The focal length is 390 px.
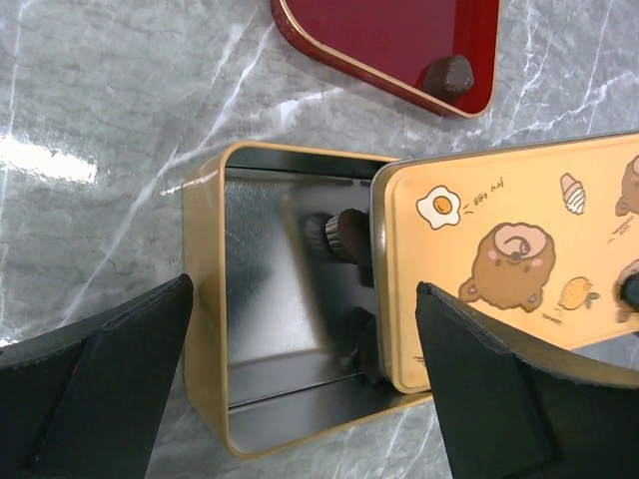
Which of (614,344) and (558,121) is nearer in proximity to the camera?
(558,121)

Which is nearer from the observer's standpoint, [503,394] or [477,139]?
[503,394]

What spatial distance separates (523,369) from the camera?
0.071m

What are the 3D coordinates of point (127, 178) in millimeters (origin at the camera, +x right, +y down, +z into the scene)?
(-80, -27, 163)

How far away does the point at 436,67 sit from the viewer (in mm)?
251

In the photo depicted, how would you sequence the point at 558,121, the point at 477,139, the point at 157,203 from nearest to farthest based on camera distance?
1. the point at 157,203
2. the point at 477,139
3. the point at 558,121

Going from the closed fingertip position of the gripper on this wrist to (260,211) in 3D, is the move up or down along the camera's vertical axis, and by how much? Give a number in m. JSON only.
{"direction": "up", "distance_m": 0.033}

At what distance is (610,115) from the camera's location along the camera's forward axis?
0.413m

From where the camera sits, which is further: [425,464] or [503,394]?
[425,464]

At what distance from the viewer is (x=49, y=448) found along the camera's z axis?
2.87 inches

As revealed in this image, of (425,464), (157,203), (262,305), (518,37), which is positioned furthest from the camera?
(518,37)

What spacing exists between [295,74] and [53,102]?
0.112m

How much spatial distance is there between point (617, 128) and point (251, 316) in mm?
457

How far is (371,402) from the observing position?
0.183m

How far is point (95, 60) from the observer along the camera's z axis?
0.156m

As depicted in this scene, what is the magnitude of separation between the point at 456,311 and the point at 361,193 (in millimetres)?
127

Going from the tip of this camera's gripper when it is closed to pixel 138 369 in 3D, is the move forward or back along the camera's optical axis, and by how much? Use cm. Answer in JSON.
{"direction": "back", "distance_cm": 4.3}

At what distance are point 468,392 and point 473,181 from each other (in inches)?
4.32

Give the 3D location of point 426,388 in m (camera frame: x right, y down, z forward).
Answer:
(0.054, 0.073, 0.193)

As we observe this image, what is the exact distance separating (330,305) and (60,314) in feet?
0.413

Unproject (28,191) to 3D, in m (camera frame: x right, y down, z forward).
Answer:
(-0.108, -0.019, 0.145)

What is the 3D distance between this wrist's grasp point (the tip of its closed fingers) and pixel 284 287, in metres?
0.053

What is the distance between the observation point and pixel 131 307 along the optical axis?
108 mm

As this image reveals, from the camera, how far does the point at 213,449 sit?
0.183m

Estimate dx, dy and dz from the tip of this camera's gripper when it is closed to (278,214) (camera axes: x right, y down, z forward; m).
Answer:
(-0.014, -0.032, 0.049)

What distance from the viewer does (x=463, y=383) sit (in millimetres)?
99

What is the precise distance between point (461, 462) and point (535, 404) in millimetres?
44
